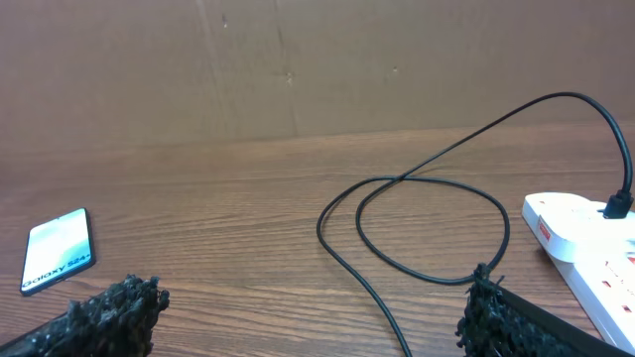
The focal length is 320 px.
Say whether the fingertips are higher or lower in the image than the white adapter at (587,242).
lower
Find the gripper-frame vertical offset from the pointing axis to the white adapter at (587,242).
down by 8.4 centimetres
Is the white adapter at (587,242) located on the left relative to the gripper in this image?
no
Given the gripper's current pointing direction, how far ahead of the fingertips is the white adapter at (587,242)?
14.3 centimetres
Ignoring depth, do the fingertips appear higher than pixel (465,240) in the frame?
no
